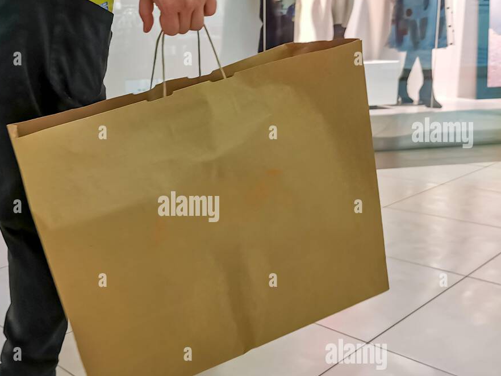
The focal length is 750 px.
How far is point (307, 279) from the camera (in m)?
1.293
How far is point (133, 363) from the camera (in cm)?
120.8
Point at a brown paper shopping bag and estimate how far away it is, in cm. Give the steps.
Location: (207, 213)
Endpoints: (62, 299), (366, 118)
Span in pixels = sqrt((366 - 62)^2 + (299 - 118)^2) = 354 px
Real span: about 57.2 cm
Depth = focal length * real span / span in pixels = 750 * 57.2 / 354 = 121.2 cm
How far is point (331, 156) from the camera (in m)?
1.272
